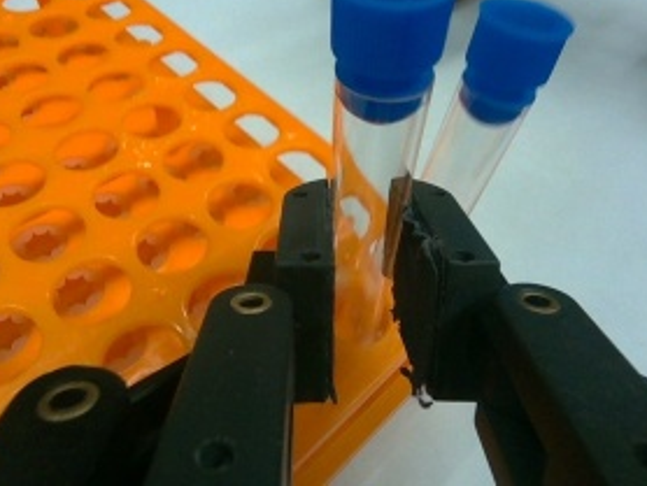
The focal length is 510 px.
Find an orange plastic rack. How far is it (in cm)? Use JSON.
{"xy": [64, 163], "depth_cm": 14.7}
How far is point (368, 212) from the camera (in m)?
0.081
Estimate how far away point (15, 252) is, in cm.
12.6
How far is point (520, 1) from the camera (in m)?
0.092
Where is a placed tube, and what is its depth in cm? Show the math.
Location: (524, 31)
Opposite edges: (439, 184), (535, 3)
Apparent span = √((535 − 439)² + (184 − 3)²) = 205 px
True span ≈ 3.7 cm
Depth = focal length × true span ÷ apparent span = 510 × 3.7 ÷ 205 = 9.2 cm
